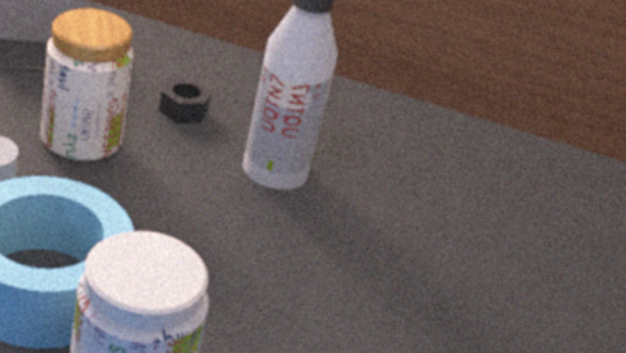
Q: When you look at this photo, can you tell me which of the two, pixel (267,60) or pixel (371,142), is positioned farther away from the camera that took it?
A: pixel (371,142)
Q: What's the range from the camera to the jar seen at (137,335), in inches?
A: 23.0
Q: Give me the range from the camera to the nut seen at (185,101). In inches, please.
A: 35.7
Q: between pixel (20,38) and pixel (554,335) which is further from camera
A: pixel (20,38)
